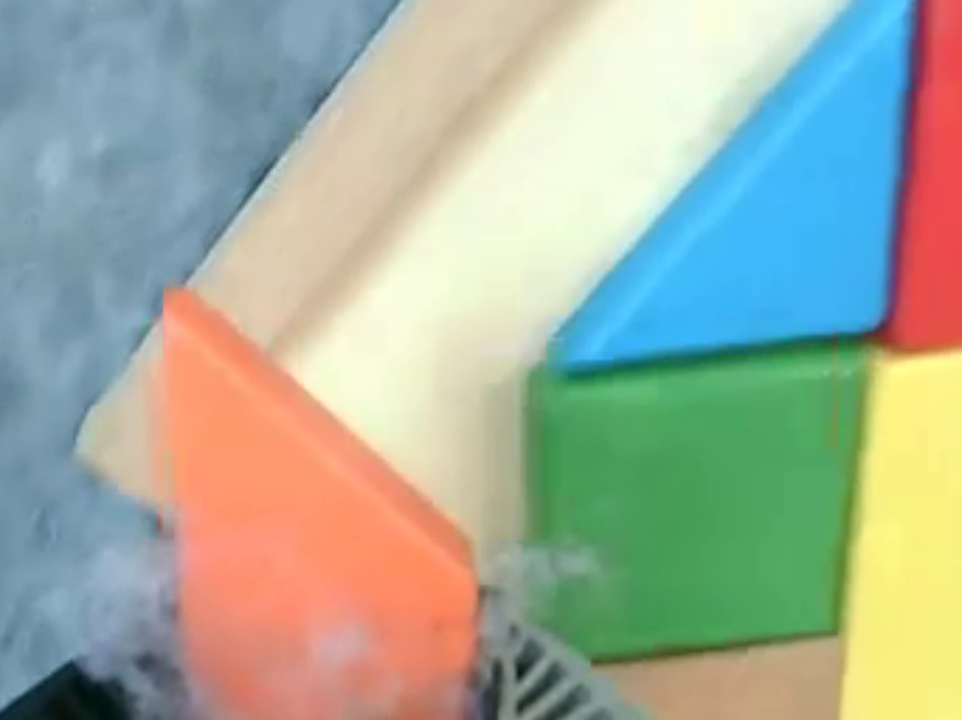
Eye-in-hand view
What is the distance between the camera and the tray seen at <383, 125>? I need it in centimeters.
approx. 12 cm

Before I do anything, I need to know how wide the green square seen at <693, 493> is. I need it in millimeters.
approx. 35 mm

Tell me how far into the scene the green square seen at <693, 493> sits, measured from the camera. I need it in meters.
approx. 0.14 m

